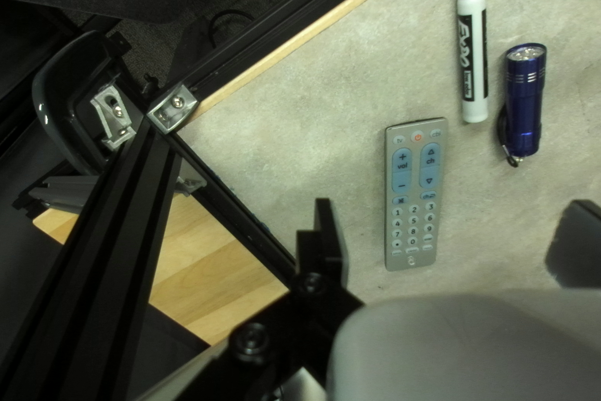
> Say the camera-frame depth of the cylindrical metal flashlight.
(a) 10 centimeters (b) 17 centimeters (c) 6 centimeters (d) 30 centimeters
d
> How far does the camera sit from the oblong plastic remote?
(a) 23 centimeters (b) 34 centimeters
b
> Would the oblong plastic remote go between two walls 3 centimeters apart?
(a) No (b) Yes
a
